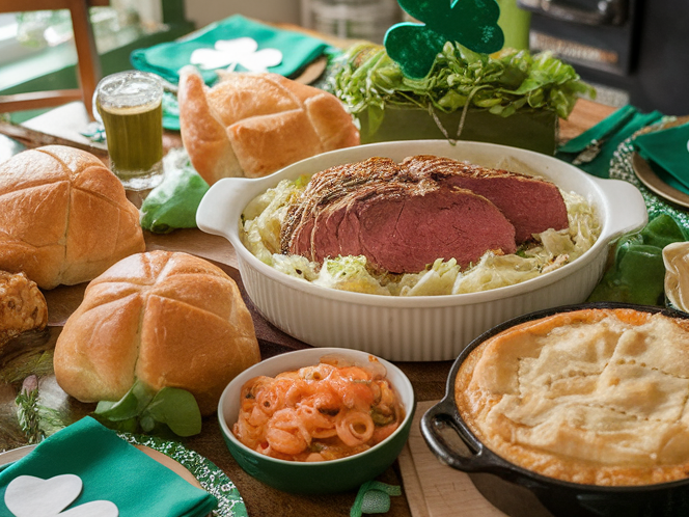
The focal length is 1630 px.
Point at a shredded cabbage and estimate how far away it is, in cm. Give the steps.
Pixel: (436, 272)
Endpoints: (247, 248), (586, 251)
Size in pixels = sqrt((586 - 247)^2 + (251 - 248)^2) = 339 px
Actual size: about 27.6 cm
Depth = focal length * actual size / size in pixels = 1630 * 27.6 / 339 = 132.7 cm
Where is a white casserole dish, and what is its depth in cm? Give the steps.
Pixel: (416, 315)
Endpoints: (241, 275), (644, 221)
Size in pixels = sqrt((644 - 241)^2 + (275 - 221)^2) = 407 px
Actual size: about 32.3 cm
Depth = focal length * actual size / size in pixels = 1630 * 32.3 / 407 = 129.4 cm
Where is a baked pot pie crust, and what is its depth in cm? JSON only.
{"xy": [615, 397], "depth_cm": 114.4}
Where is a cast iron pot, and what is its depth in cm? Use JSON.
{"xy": [631, 498], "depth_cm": 106.6}
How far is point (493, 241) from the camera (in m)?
1.340
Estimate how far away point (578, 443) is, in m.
1.093
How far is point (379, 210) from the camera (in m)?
1.320
